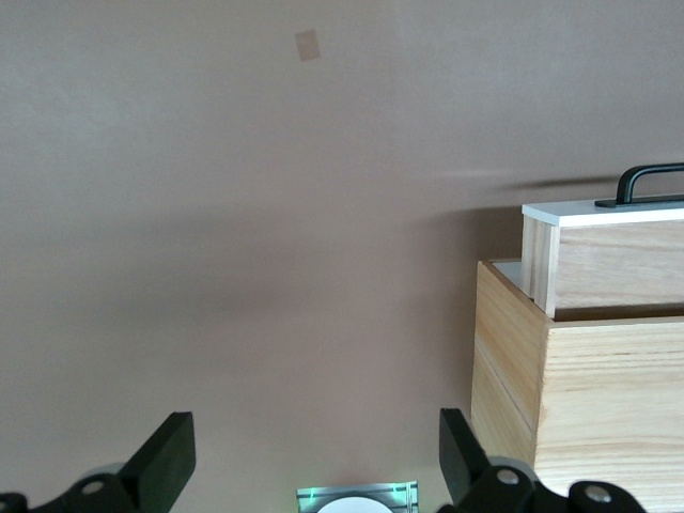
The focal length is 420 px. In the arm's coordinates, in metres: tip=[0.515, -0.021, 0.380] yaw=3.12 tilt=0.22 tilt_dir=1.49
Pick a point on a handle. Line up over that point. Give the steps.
Handle: pixel (625, 186)
Going straight down, the gripper lands at: (340, 217)
Error right in the picture ≈ 0.265 m
Error up in the picture ≈ 0.055 m
Picture right, in the arm's axes = (cos(yaw), sin(yaw)) = (cos(3.12), sin(3.12)) = (-1.000, 0.022)
Picture up, in the arm's axes = (-sin(yaw), cos(yaw)) = (-0.022, -1.000)
Move = error right × picture right + error up × picture up = 0.265 × (-1.000, 0.022) + 0.055 × (-0.022, -1.000) = (-0.266, -0.049) m
Goal = tip + move = (0.515, -0.021) + (-0.266, -0.049) = (0.249, -0.070) m
Length of the move = √((-0.266)² + (-0.049)²) = 0.270 m
Lined up already (within 0.02 m)? 0.270 ≥ 0.02, so no
